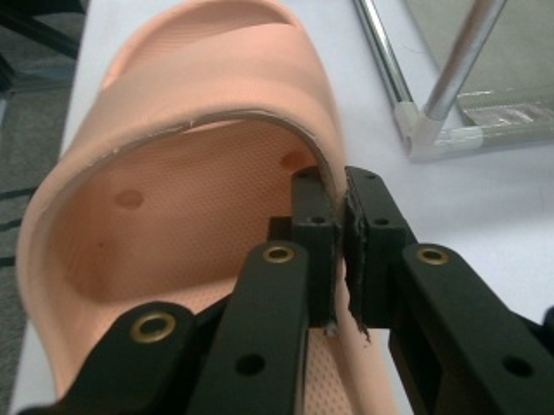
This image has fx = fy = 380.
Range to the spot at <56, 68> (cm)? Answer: 117.3 cm
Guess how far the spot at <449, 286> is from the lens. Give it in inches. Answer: 2.5 in
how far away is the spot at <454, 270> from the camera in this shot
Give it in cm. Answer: 6.8 cm
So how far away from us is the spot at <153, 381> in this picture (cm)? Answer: 5.1 cm
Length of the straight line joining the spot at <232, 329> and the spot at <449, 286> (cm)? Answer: 3.8 cm
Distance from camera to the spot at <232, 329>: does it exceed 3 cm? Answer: yes
